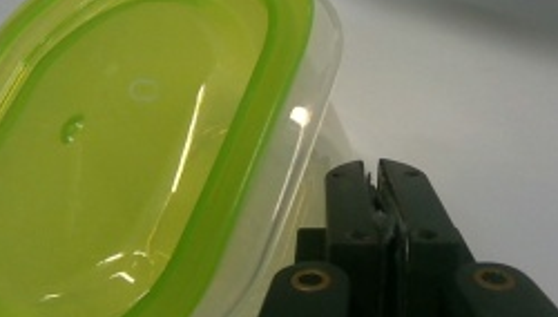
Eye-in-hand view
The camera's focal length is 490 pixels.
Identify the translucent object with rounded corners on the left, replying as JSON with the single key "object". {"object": "plastic food container with a lid"}
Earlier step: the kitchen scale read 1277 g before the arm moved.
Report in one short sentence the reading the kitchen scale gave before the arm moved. The kitchen scale read 1277 g.
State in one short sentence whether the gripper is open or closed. The gripper is closed or very nearly so, with only a thin gap between its jaws.
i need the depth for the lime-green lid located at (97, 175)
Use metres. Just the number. 0.184
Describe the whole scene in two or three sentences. A clear plastic container with a translucent lime-green lid fills the left side of the view, resting on a plain whitish surface. The black jaws of a gripper reach up from the bottom right, next to the container's edge. Bright reflections of light show on the lid and on the container's side.
